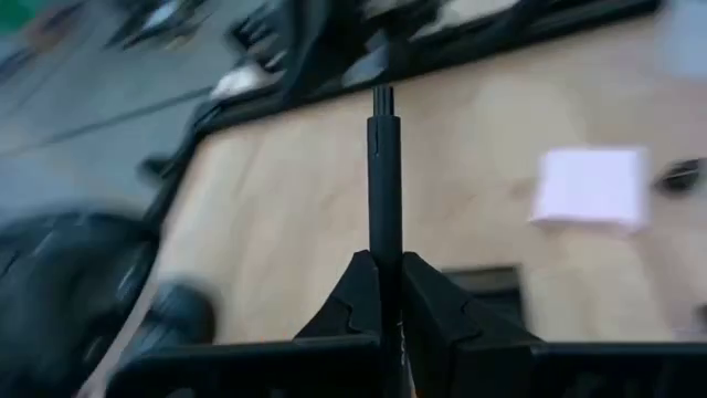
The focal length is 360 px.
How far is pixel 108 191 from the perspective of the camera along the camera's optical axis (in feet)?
7.757

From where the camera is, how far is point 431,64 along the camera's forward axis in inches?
18.94

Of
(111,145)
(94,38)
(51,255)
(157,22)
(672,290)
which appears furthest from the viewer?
(94,38)

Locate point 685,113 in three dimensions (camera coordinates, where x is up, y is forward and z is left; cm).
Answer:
(8.1, 32.4, -30.1)

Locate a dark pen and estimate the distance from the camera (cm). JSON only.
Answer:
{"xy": [383, 178], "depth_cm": 9.8}

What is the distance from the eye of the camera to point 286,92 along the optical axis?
0.249 meters

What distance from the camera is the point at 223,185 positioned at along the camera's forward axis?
0.515 meters

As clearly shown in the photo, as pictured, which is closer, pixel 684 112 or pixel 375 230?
pixel 375 230

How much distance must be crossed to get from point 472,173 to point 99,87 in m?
4.406

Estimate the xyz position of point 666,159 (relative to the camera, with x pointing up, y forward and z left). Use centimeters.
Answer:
(3.7, 30.5, -26.8)

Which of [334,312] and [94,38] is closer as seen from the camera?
[334,312]

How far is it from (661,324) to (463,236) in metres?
0.151

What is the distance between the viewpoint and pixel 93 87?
3709mm

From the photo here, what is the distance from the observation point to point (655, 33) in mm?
387

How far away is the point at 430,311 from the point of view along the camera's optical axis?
0.226 ft

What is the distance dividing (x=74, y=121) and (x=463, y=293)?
4304 mm

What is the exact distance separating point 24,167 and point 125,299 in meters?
4.067

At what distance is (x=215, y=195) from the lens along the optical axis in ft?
1.666
